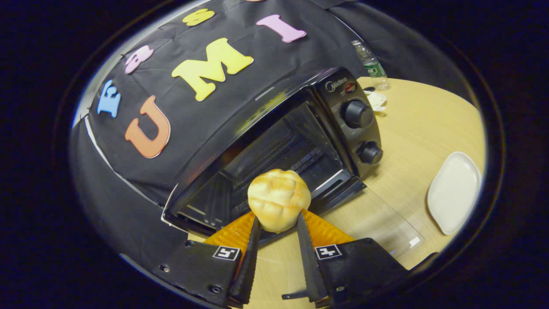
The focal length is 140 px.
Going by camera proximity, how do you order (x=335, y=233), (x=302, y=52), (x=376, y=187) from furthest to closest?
(x=302, y=52)
(x=376, y=187)
(x=335, y=233)

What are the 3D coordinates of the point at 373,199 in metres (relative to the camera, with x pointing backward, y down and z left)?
(-0.178, 0.085, -0.167)

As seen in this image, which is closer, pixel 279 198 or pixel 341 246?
pixel 341 246

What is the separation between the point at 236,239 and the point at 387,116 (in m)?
0.415

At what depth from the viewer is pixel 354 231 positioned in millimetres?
161

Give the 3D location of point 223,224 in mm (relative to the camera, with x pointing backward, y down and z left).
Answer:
(-231, 157, 103)

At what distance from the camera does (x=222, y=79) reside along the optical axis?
1.815 feet

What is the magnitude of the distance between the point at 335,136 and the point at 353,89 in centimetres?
7.3

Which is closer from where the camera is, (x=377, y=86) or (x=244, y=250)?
(x=244, y=250)

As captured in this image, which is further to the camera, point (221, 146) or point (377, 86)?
point (377, 86)

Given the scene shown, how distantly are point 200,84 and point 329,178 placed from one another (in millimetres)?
719

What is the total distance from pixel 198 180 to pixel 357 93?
0.224 metres

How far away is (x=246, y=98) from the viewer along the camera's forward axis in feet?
1.993

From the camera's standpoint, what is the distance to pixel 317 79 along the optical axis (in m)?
0.122

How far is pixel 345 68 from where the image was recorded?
114 millimetres

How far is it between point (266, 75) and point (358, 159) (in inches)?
24.11

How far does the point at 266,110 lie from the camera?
13.9 cm

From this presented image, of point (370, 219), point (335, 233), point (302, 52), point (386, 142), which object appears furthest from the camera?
point (302, 52)

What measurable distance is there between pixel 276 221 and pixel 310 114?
14.2cm

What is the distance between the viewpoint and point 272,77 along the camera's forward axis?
1.895 feet

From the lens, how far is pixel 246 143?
0.443ft

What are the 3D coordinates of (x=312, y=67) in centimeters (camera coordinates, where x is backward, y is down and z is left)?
(-55.7, -50.4, -18.9)

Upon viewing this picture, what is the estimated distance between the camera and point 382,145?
0.751 ft
